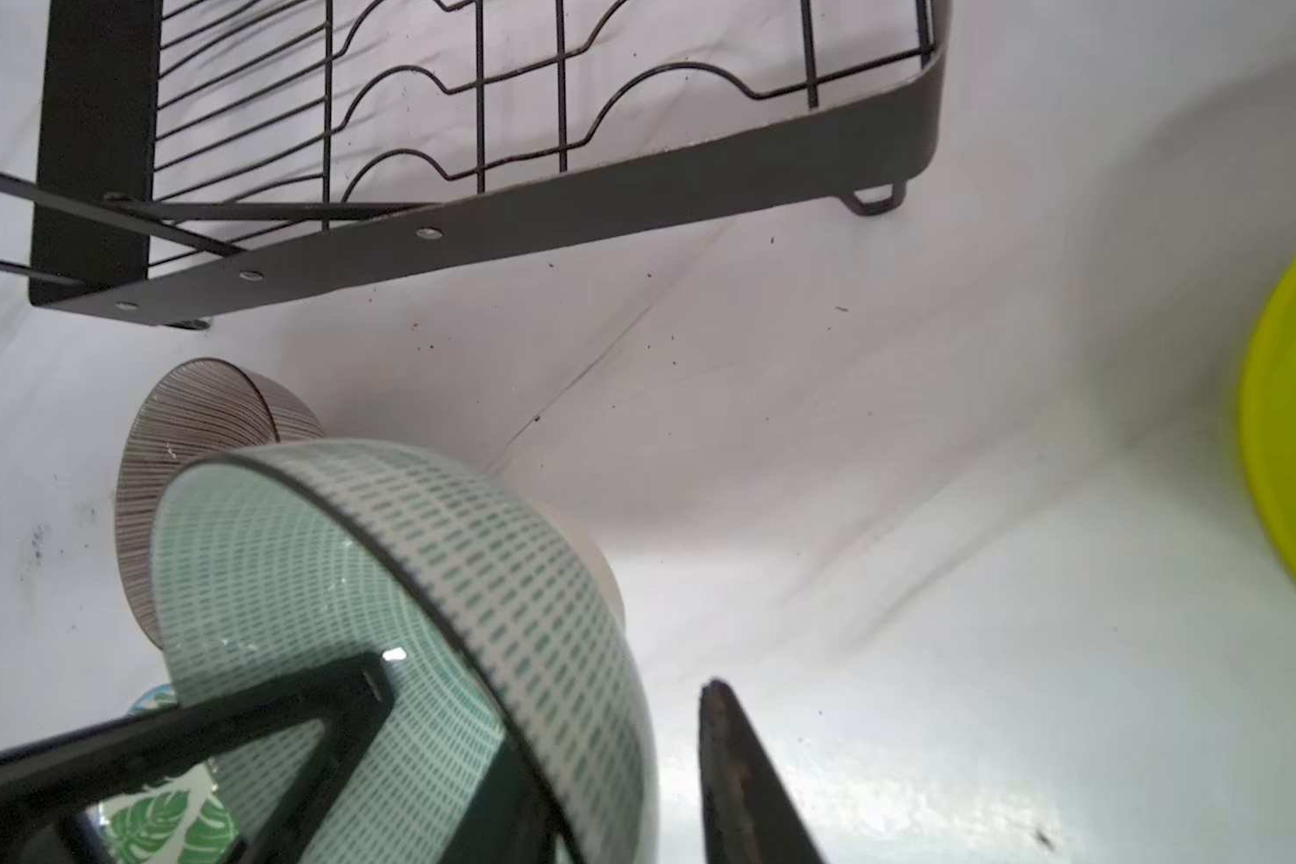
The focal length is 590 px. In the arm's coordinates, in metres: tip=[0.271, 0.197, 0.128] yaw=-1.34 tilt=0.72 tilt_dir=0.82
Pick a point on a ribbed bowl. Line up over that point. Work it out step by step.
Ribbed bowl: pixel (198, 421)
Going straight down, the gripper lands at: (766, 582)
Error right in the image ≈ -0.242 m
Error up in the image ≈ 0.056 m
Image right, in the arm's axes = (cos(yaw), sin(yaw)) = (cos(-1.34), sin(-1.34)) = (0.229, -0.973)
Image up, in the arm's axes = (-sin(yaw), cos(yaw)) = (0.973, 0.229)
Move = error right × image right + error up × image up = -0.242 × (0.229, -0.973) + 0.056 × (0.973, 0.229) = (-0.001, 0.248) m
Goal = tip + move = (0.271, 0.197) + (-0.001, 0.248) = (0.270, 0.445) m
Distance to move = √((-0.001)² + 0.248²) = 0.248 m
Lined up to begin with (within 0.02 m)? 0.248 ≥ 0.02, so no
